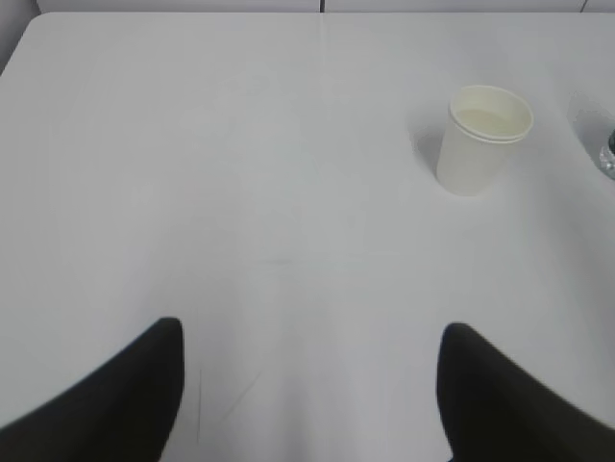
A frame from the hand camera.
What's the actual width across the cup? I need it in centimetres. Format: JSON
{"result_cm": 6.0}
Could you estimate how far the cup is from the camera? I need it in centimetres. Format: JSON
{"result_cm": 43.2}
